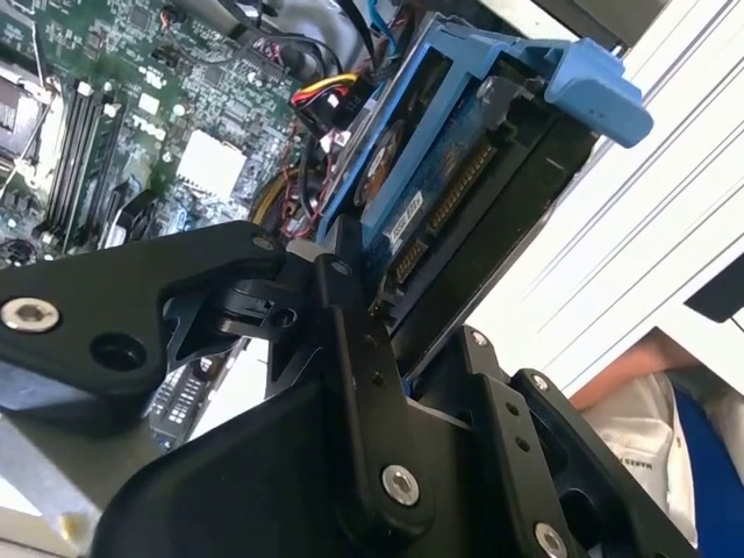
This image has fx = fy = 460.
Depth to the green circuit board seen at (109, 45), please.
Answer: 33.1 centimeters
